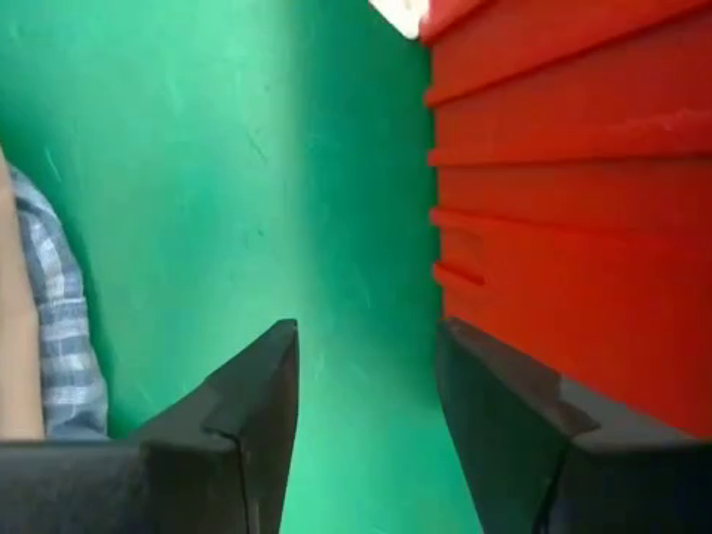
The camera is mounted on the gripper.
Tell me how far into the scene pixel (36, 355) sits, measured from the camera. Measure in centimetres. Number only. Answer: 20.3
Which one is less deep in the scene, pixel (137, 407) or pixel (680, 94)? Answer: pixel (680, 94)
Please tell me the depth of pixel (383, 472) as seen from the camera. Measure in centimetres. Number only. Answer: 30.7
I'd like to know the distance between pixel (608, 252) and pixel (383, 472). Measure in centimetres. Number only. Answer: 21.6
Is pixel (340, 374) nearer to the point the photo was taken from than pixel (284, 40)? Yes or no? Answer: No
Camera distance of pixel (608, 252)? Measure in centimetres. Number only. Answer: 14.8
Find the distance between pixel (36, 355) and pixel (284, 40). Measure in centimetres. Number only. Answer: 19.4
